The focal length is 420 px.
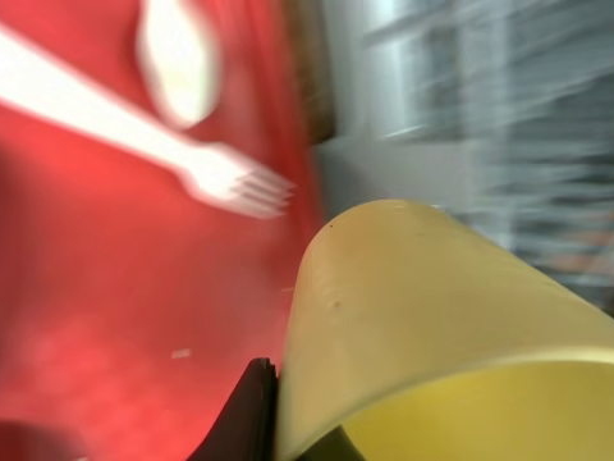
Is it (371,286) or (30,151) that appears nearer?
(371,286)

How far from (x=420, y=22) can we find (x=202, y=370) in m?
0.200

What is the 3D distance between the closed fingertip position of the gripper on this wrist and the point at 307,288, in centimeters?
2.2

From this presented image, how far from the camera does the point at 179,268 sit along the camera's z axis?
8.01 inches

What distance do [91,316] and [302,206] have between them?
0.124 m

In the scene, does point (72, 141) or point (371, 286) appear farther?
point (72, 141)

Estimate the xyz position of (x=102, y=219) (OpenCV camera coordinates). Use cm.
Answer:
(-8.9, -0.5, 17.5)

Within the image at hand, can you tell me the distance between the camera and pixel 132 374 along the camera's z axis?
0.196m

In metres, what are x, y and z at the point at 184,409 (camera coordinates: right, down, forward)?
(-0.066, 0.096, 0.219)

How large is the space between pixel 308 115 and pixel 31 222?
5.92 inches

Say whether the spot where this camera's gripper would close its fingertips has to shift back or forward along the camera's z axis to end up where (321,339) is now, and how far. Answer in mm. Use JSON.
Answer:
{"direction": "back", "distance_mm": 20}

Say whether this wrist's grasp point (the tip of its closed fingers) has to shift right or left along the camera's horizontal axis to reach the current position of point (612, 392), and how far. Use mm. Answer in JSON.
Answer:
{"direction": "right", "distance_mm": 69}

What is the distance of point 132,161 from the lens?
179mm

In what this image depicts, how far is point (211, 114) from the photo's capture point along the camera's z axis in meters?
0.201

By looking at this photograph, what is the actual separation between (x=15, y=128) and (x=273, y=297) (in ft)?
0.507

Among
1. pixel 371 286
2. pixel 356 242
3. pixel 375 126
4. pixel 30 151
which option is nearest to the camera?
pixel 371 286

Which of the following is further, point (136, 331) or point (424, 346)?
point (136, 331)

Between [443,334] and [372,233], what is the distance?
0.155 ft

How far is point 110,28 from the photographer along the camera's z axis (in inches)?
6.48

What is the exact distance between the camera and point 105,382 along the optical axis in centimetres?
18.7

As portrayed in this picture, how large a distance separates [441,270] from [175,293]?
0.512 ft

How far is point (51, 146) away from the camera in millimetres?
157

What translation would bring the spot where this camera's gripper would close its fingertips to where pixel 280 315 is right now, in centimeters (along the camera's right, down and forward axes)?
(-1.0, 1.8, 16.0)

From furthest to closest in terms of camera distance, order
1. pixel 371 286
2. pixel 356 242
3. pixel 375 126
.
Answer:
pixel 375 126, pixel 356 242, pixel 371 286

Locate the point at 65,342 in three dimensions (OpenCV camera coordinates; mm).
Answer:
(-104, 48, 172)

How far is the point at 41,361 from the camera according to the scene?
0.547ft

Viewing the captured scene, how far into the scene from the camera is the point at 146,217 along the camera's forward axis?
18.7cm
